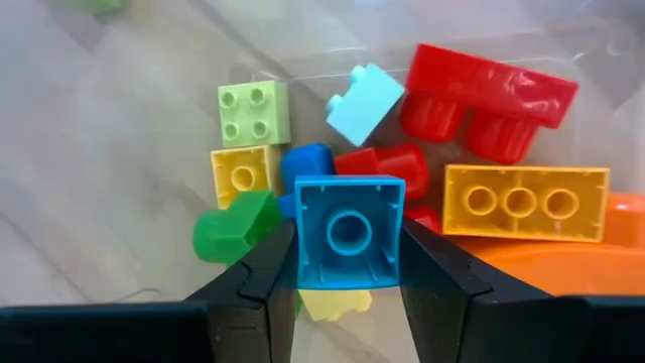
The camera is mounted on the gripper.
**Question:** Which way does the green block @ <254, 105> have to go in the picture to reach the small blue block @ <307, 160>? Up or down?
**Answer:** Down

**Question:** With the gripper fingers opening to 2 cm, is the green block @ <254, 105> too wide to fit between them?
**Answer:** Yes

**Question:** Looking from the red block @ <518, 99> in the image, is the small blue block @ <307, 160> up or down?
**Answer:** Down

**Question:** Which way must the red block @ <518, 99> move to reach the green block @ <254, 105>, left or right?
**Answer:** Left

**Question:** From what you can see, is the red block @ <518, 99> too wide to fit between fingers opened to 2.5 cm?
**Answer:** Yes

